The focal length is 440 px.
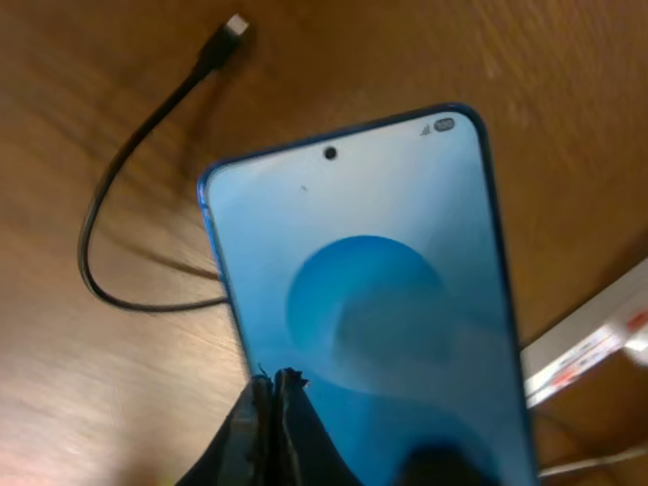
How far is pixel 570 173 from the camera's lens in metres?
0.309

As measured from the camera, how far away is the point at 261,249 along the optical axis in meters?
0.120

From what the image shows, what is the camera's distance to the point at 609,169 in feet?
1.044

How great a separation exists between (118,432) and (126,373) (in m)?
0.072

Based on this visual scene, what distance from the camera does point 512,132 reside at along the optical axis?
27.4cm

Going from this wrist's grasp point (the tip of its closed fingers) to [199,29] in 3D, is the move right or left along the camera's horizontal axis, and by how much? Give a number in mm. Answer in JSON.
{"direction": "left", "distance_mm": 45}

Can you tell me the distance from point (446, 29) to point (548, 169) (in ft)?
0.424

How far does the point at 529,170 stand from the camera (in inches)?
11.66

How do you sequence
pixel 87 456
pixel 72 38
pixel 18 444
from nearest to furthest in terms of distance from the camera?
pixel 72 38, pixel 18 444, pixel 87 456

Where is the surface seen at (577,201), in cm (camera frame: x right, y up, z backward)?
(17.9, 2.9, -32.8)

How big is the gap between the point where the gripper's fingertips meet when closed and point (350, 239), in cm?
4.6

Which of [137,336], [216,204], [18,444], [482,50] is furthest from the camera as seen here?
[18,444]

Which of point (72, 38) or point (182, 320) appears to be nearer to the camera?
point (72, 38)

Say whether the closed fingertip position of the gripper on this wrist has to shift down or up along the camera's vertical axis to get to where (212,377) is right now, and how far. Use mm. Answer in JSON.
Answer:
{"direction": "down", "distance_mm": 67}

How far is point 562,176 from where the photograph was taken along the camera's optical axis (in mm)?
309

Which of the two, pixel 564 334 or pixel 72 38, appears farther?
pixel 564 334

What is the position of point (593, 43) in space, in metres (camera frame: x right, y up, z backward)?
(0.148, 0.110, -0.256)

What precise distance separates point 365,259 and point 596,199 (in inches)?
11.13

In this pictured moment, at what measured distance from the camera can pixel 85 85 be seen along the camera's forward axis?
0.607ft

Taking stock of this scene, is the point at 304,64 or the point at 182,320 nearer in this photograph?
the point at 304,64

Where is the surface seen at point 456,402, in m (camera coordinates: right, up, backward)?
(0.038, -0.046, -0.131)

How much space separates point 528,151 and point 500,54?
72 mm

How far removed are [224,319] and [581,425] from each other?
1.686ft

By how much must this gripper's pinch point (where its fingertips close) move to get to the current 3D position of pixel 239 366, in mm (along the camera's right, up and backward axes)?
(-54, -59, -229)

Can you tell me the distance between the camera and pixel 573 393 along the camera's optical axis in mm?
513

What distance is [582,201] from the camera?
1.082 feet

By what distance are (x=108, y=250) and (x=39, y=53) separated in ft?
0.343
